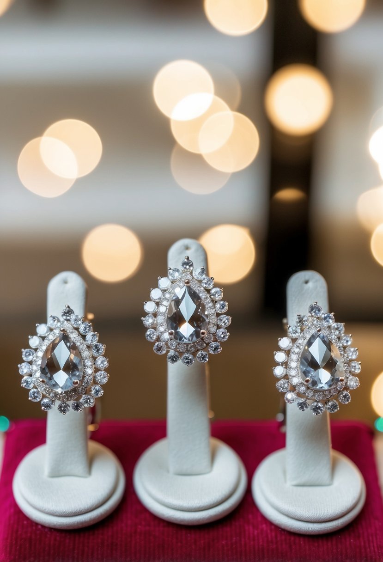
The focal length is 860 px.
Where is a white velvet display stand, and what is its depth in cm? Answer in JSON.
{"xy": [189, 443], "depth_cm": 24.6}
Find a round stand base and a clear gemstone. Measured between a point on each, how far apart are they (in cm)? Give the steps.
Round stand base: at (309, 498), depth ≈ 23.9 cm
Clear gemstone: at (61, 363), depth ≈ 23.1 cm
Difference across the image ≈ 7.8 cm
Depth difference = 23.9 - 23.1 = 0.8 cm
Total distance = √(difference across the image² + depth difference²) = √(7.8² + 0.8²) = 7.8 cm
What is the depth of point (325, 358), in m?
0.23
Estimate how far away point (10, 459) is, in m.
0.26
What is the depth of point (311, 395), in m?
0.23
